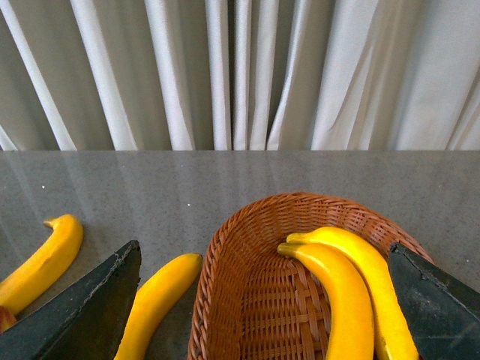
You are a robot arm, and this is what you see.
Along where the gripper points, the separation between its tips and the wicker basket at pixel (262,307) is 0.138m.
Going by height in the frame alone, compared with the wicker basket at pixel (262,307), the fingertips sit higher.
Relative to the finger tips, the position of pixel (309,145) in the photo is higher.
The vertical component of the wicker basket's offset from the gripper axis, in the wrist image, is 0.211m down.
